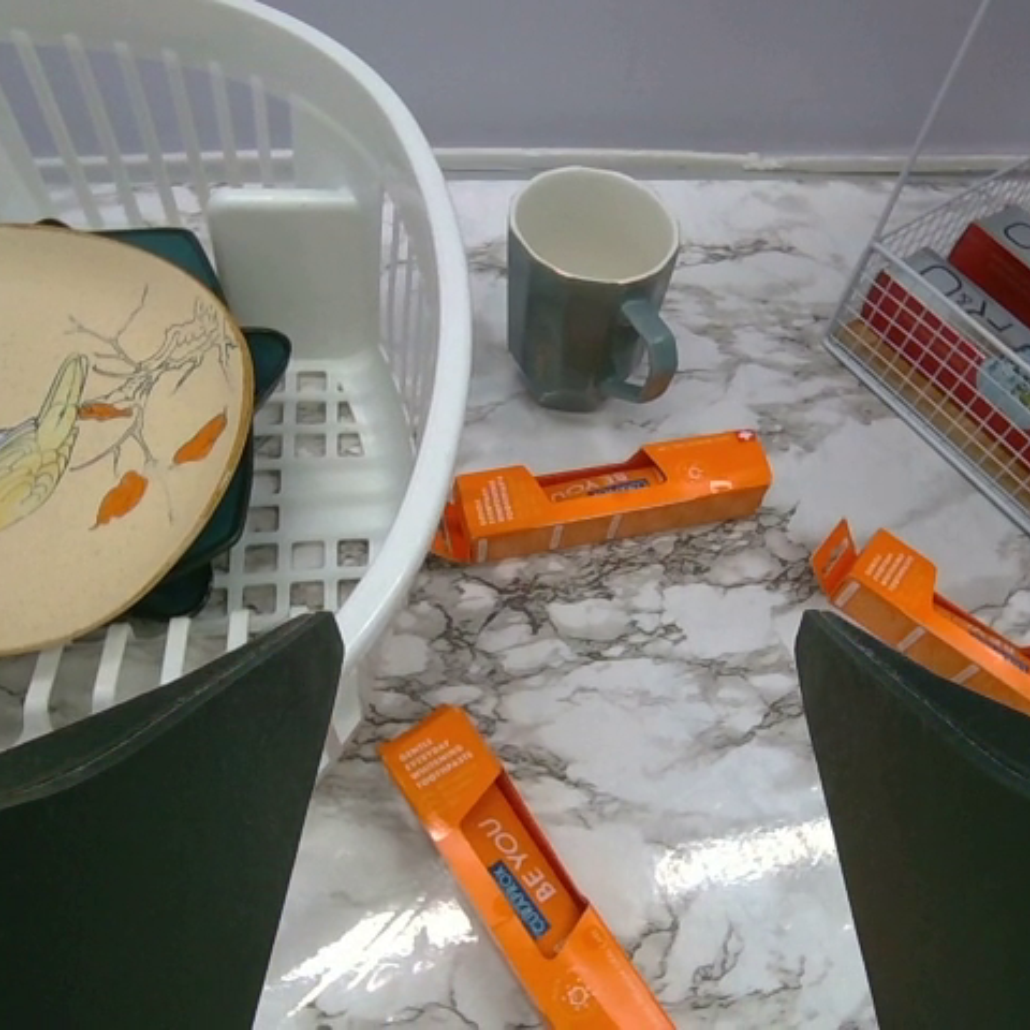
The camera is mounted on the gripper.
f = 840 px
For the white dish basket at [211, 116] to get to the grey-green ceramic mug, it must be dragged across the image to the right.
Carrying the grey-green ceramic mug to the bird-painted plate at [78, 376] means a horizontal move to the left in the frame.
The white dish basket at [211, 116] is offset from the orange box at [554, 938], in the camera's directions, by 17.7 centimeters to the left, 35.9 centimeters up and 10.2 centimeters forward.
